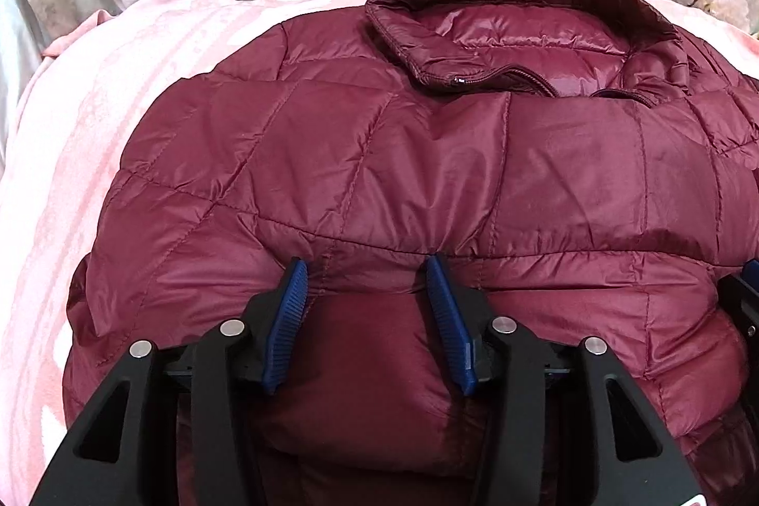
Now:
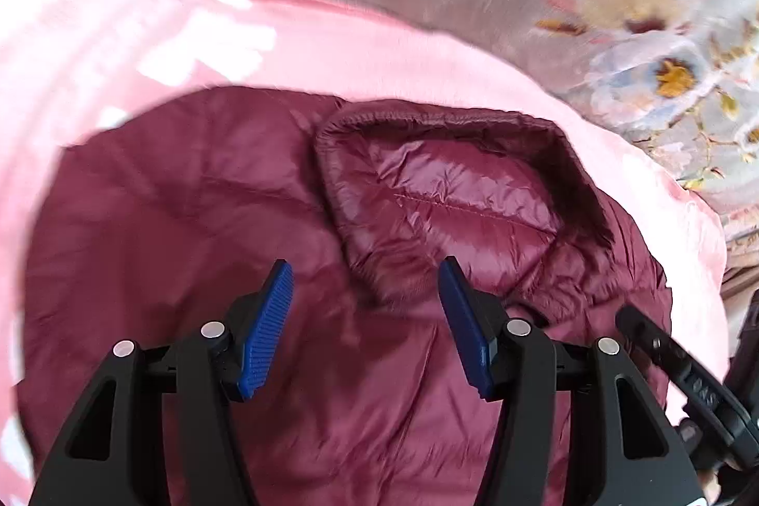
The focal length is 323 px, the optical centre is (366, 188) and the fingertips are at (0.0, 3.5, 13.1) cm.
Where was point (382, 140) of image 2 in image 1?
[426, 11]
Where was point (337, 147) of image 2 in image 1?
[382, 9]
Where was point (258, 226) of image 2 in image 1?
[333, 71]
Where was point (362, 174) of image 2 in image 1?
[411, 24]
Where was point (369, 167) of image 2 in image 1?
[417, 23]
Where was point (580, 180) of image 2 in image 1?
out of view
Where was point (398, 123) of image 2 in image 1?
out of view
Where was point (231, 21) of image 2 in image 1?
[294, 5]
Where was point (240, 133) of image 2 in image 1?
[308, 31]
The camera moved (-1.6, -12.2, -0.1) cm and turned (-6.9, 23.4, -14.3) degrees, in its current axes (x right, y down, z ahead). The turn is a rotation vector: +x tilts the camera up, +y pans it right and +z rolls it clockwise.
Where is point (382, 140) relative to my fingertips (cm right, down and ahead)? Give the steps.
Match in image 1: (426, 11)
Lens distortion: too large to triangulate
Depth ~ 20.3 cm
Right of the camera = (x - centre x) * depth / focal length = (382 - 366) * 20.3 / 323 = 1.0 cm
Down from the camera = (y - centre y) * depth / focal length = (140 - 188) * 20.3 / 323 = -3.0 cm
From the fingertips = (right, down, depth) - fingertips = (1.0, -3.0, 20.3) - (0.0, 3.5, 13.1) = (1.0, -6.5, 7.2) cm
Between the fingers? no
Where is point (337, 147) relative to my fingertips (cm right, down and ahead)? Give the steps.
Match in image 1: (382, 9)
Lens distortion: too large to triangulate
Depth ~ 17.4 cm
Right of the camera = (x - centre x) * depth / focal length = (337 - 366) * 17.4 / 323 = -1.6 cm
Down from the camera = (y - centre y) * depth / focal length = (147 - 188) * 17.4 / 323 = -2.2 cm
From the fingertips = (right, down, depth) - fingertips = (-1.6, -2.2, 17.4) - (0.0, 3.5, 13.1) = (-1.6, -5.7, 4.3) cm
Between the fingers? no
